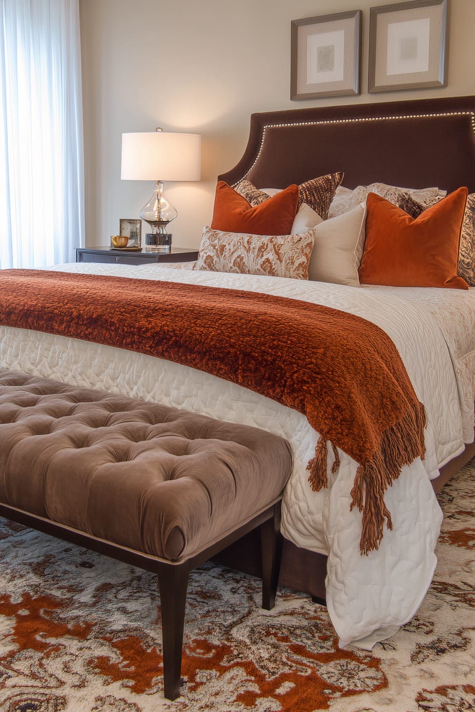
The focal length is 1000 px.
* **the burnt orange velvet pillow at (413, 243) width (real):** 0.5m
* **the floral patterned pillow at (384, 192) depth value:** 4.8m
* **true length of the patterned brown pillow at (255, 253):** 0.5m
